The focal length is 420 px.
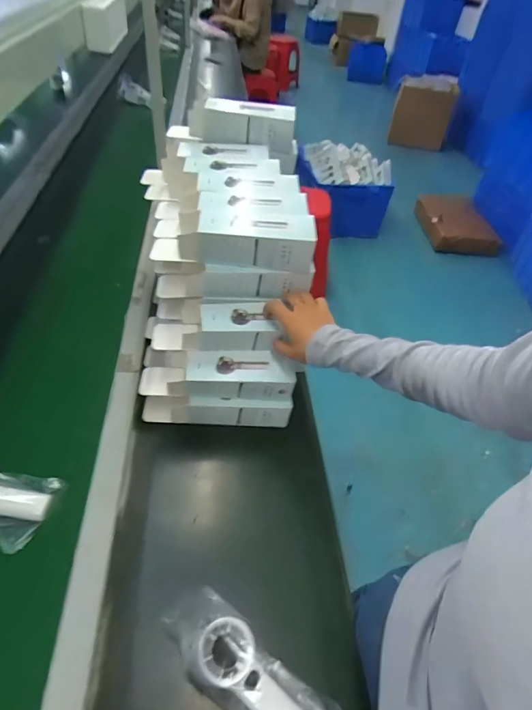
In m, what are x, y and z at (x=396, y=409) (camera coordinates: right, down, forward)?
(0.174, 0.072, 0.555)

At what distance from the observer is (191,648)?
0.451m

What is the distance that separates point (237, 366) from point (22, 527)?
352mm

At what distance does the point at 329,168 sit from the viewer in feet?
8.347

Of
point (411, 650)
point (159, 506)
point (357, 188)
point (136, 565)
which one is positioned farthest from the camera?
point (357, 188)

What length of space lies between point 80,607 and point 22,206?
1290 millimetres

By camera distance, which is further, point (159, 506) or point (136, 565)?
point (159, 506)

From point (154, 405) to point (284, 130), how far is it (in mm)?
535

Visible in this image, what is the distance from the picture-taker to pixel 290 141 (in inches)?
29.62

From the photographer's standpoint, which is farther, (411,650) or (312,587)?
(312,587)

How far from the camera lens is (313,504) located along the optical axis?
63.0 centimetres

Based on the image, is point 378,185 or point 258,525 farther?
point 378,185

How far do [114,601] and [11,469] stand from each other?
0.374 meters

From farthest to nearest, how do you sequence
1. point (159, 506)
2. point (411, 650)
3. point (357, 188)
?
1. point (357, 188)
2. point (159, 506)
3. point (411, 650)

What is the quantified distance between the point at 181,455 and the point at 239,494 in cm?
10.6

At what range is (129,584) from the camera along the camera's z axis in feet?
1.724

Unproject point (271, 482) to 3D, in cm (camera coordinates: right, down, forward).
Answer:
(0.9, 19.7, 64.6)

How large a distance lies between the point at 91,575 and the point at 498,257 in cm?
275.2

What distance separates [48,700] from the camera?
17.05 inches

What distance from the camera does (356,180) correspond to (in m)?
2.459

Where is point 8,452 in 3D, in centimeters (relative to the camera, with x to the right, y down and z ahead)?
(-46.4, 17.6, 75.0)

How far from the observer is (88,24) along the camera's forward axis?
1.803ft

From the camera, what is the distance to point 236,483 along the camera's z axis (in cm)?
64.0
